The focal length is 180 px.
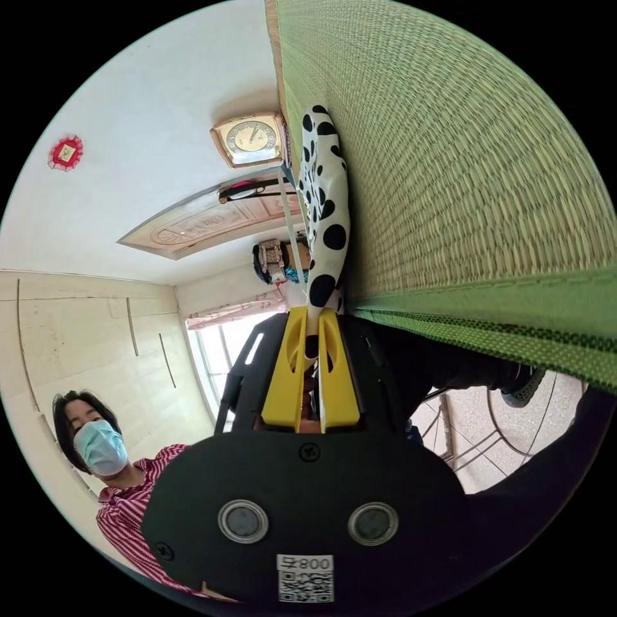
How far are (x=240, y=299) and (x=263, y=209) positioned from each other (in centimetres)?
193.0

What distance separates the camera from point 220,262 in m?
2.81

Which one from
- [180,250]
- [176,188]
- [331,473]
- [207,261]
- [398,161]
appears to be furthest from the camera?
[207,261]

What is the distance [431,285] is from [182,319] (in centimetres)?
425.5

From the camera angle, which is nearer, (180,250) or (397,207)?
(397,207)

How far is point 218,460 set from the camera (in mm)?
40

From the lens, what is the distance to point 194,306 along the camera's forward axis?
325.0 cm

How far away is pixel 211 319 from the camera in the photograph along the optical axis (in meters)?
3.25

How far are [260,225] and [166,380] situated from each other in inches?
122.90

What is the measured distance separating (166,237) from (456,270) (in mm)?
2411

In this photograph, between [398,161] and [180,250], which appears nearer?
[398,161]

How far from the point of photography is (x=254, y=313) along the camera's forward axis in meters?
3.20

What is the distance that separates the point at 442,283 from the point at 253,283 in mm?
3375

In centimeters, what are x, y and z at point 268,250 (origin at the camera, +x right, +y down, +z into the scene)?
(-59.4, -85.8, 236.7)

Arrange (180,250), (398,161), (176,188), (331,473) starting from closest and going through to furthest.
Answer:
(331,473) < (398,161) < (176,188) < (180,250)

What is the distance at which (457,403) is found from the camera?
2.292 feet

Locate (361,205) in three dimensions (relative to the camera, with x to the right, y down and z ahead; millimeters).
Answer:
(51, -112, 166)

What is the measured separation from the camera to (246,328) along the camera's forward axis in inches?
137.30

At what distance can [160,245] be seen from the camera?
5.458ft

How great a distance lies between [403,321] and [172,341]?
4.04 meters

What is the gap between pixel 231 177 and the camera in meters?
1.05

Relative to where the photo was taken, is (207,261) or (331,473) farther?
(207,261)

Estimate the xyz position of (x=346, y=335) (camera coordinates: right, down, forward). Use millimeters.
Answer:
(18, 12, 95)
